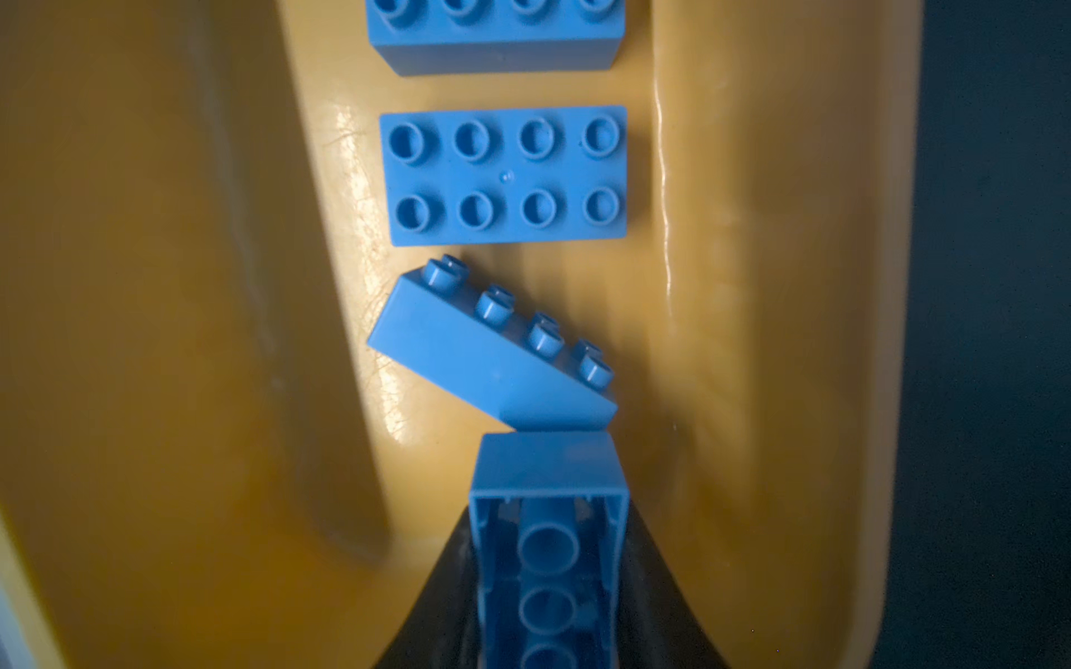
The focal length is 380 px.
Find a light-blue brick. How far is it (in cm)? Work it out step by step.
Position in the image: (429, 35)
Opposite edges: (369, 37), (622, 37)
Size in the image = 622 - 369 = 253 px
Actual size: about 6.1 cm
Distance from the camera = focal length * actual size / size in the image = 380 * 6.1 / 253 = 9.2 cm
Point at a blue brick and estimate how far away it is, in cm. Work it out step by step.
Position in the image: (507, 175)
Opposite edges: (385, 180), (626, 172)
Size in the image = sqrt((626 - 385)^2 + (180 - 172)^2) = 241 px
Actual size: about 6.2 cm
Distance from the camera = focal length * actual size / size in the image = 380 * 6.2 / 241 = 9.8 cm
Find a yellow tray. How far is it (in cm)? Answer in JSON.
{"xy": [236, 470], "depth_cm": 11.1}
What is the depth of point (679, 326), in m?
0.13
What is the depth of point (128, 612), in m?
0.08
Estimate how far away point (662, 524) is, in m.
0.14
